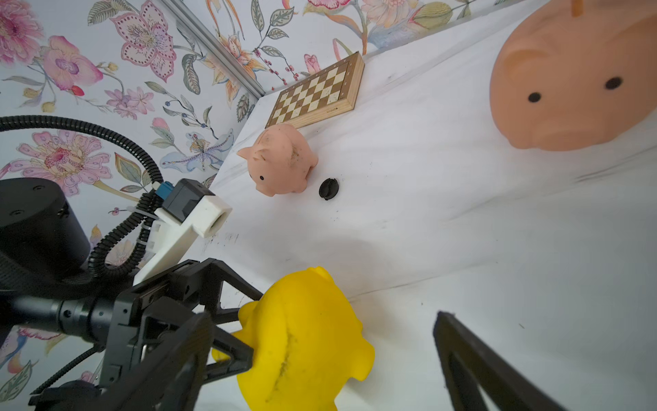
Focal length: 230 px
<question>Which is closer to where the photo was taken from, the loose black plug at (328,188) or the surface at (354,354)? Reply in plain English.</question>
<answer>Comparing the loose black plug at (328,188) with the surface at (354,354), the nearer to the camera is the surface at (354,354).</answer>
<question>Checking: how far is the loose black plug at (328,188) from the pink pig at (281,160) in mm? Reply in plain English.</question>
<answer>The 3D distance between the loose black plug at (328,188) and the pink pig at (281,160) comes to 86 millimeters.</answer>
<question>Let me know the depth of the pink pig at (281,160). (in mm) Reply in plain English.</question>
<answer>In camera coordinates, the pink pig at (281,160) has a depth of 363 millimeters.</answer>
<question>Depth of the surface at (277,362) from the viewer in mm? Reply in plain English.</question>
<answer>The estimated depth of the surface at (277,362) from the camera is 171 millimeters.</answer>
